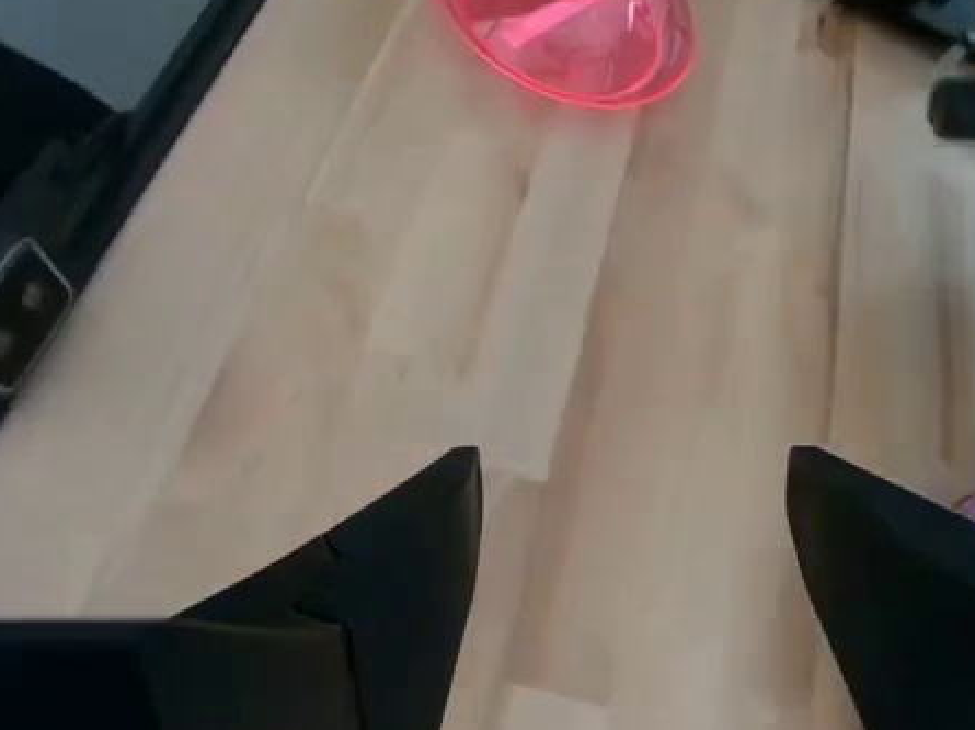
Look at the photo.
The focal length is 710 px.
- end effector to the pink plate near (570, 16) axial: 0.354 m
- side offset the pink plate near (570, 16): left 0.016 m
